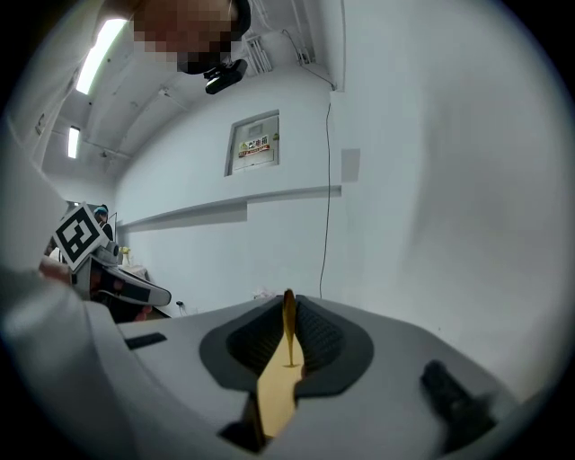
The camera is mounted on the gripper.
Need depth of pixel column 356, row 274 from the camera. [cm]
Depth: 71.3 cm.
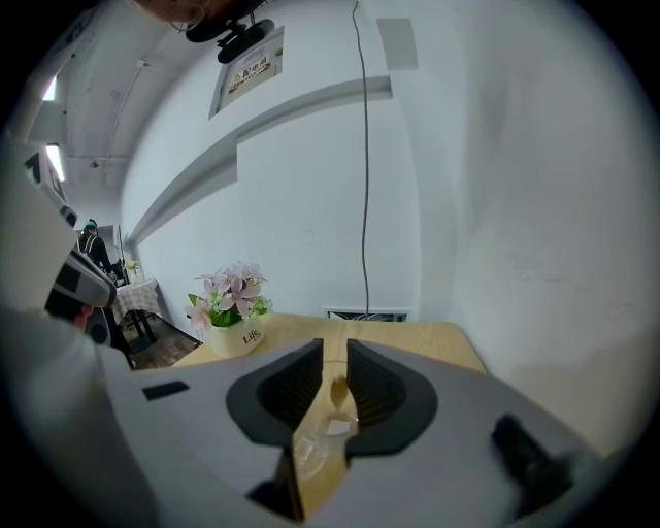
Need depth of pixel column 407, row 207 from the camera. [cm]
Depth: 42.7 cm.
